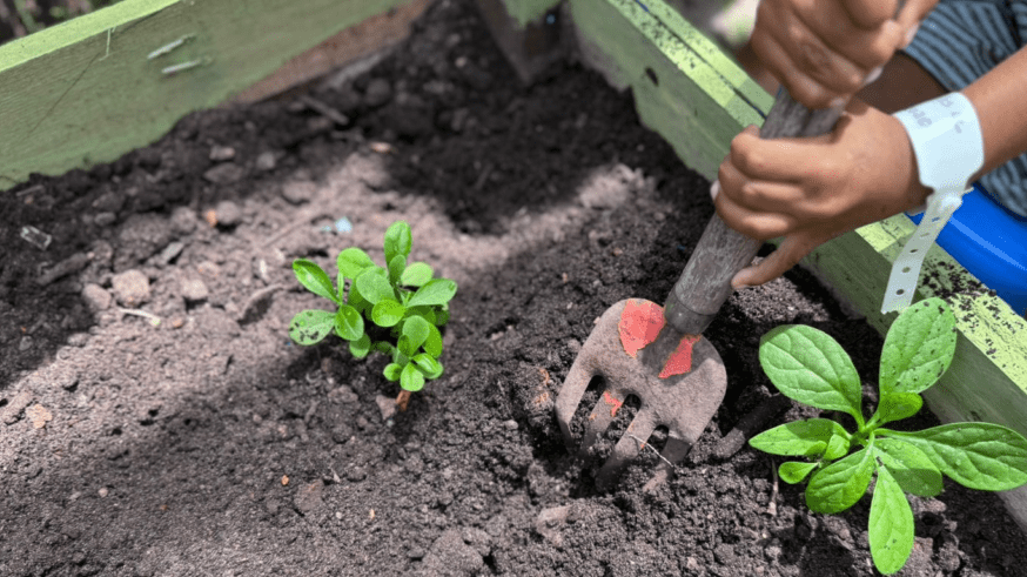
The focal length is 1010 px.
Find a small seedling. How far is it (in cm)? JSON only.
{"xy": [879, 444], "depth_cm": 44.6}
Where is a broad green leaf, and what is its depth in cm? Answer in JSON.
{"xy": [978, 455], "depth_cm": 42.4}
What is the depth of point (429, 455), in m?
0.51
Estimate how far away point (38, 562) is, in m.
0.47
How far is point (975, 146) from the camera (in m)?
0.40
